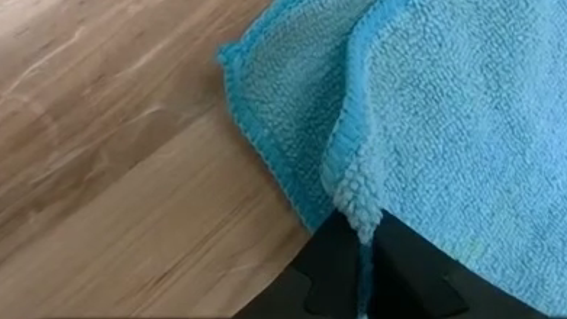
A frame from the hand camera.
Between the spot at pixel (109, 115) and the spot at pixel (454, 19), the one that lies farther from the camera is the spot at pixel (454, 19).
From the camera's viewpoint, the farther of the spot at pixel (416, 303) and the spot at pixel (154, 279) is the spot at pixel (154, 279).
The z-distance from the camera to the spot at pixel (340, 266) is 0.073 m.
